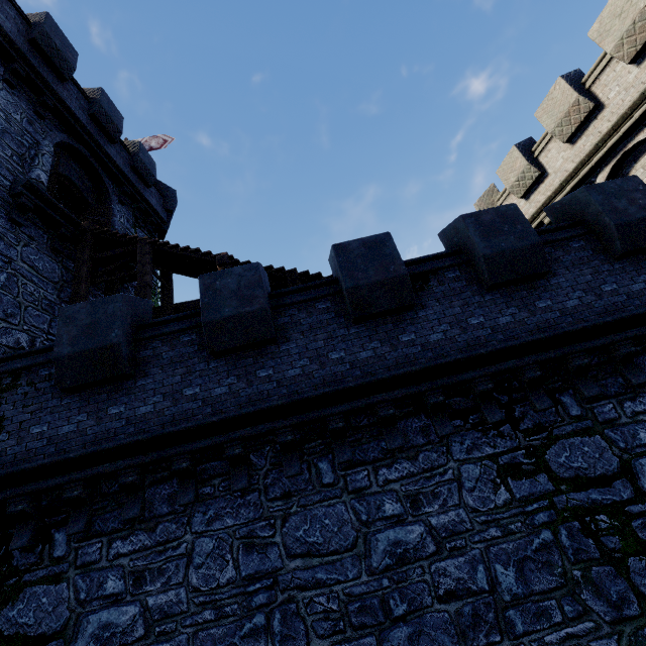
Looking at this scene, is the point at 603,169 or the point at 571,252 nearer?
the point at 571,252

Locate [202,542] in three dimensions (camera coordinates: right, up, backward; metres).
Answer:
(-2.15, -3.92, -5.77)

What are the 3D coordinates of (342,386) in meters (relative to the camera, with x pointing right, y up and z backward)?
(0.38, -1.22, -6.26)

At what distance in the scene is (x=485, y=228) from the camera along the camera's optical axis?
7113 millimetres

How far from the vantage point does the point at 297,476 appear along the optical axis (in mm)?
6133

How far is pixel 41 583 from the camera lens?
5.64 metres

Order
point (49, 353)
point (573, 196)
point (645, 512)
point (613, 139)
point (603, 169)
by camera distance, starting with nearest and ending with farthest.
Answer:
point (645, 512) → point (49, 353) → point (573, 196) → point (613, 139) → point (603, 169)

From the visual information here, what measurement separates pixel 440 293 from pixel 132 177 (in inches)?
618

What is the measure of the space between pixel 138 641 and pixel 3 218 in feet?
34.1

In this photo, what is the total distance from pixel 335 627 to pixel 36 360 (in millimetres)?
7664

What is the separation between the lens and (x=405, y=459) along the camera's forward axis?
6.15 meters

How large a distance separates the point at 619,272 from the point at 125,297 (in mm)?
10773

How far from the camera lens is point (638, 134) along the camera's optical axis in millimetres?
10234

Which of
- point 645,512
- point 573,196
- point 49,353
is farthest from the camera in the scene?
point 573,196

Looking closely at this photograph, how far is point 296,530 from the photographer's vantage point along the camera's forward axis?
5.76 meters

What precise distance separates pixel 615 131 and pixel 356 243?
1045 cm

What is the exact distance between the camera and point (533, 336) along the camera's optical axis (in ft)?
21.2

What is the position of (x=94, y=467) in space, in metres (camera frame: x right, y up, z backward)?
(-4.29, -2.72, -6.06)

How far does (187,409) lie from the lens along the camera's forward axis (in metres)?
6.31

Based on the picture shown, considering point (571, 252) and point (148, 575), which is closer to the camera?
point (148, 575)

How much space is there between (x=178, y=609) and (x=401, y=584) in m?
3.73

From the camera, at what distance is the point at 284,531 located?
227 inches

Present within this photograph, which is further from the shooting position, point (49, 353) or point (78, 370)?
point (49, 353)
